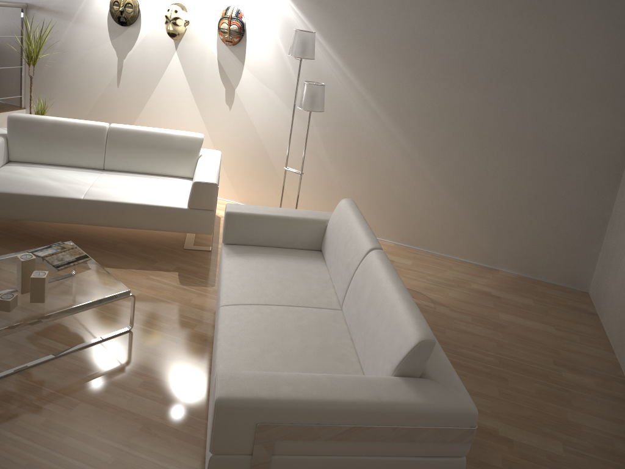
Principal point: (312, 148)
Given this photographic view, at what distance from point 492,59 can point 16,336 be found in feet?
11.8

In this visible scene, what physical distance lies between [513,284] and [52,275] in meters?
3.23

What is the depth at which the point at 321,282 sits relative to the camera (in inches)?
114

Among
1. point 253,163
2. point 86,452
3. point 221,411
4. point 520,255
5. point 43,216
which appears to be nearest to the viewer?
point 221,411

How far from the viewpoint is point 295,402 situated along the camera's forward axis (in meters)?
1.71

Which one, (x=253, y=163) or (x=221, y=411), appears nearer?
(x=221, y=411)

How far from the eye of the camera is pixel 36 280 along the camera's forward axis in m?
2.55

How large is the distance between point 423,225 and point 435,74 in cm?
126

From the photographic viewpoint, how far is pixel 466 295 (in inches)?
152

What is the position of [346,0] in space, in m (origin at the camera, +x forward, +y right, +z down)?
(4.34, 0.27, -1.20)

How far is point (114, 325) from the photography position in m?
2.91

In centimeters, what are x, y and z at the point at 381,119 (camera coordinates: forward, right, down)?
(443, 57, -24)

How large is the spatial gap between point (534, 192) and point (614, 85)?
967 mm

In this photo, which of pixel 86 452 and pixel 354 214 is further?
pixel 354 214

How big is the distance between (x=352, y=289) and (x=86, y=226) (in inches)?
95.7

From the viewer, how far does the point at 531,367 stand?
309 centimetres

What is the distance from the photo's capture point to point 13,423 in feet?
7.16

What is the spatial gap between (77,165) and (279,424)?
304 centimetres

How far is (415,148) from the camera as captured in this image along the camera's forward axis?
14.4 feet

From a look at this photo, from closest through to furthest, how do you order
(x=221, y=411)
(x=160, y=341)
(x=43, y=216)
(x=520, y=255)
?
(x=221, y=411) < (x=160, y=341) < (x=43, y=216) < (x=520, y=255)

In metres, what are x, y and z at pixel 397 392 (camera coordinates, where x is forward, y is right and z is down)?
(1.82, 0.29, 0.83)

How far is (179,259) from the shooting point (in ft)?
12.3

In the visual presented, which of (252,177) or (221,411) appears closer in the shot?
(221,411)
